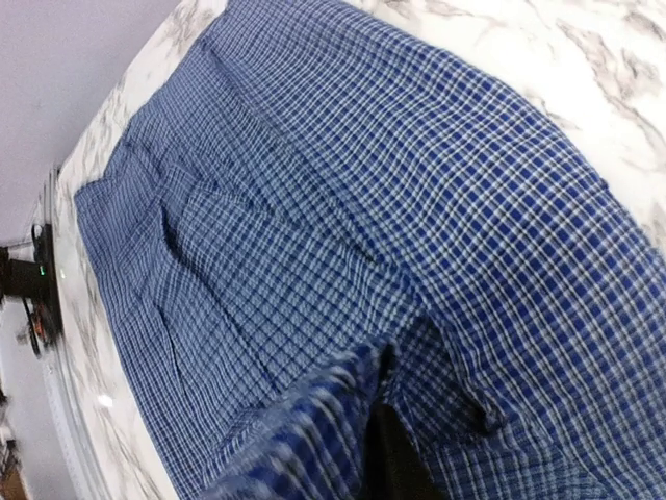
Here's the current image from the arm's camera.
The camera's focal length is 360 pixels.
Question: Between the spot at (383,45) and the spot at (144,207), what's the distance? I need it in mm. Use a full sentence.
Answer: Measured in 3D, the distance from the spot at (383,45) to the spot at (144,207) is 222 millimeters.

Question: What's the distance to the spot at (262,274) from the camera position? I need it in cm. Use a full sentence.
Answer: Measured from the camera, the spot at (262,274) is 20 centimeters away.

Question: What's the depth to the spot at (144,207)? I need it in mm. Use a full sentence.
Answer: The spot at (144,207) sits 273 millimeters from the camera.

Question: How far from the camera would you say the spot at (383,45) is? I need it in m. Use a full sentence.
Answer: The spot at (383,45) lies at roughly 0.18 meters from the camera.

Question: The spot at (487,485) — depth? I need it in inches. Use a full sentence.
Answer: The spot at (487,485) is at a depth of 4 inches.

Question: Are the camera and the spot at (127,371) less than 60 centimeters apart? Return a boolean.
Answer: True

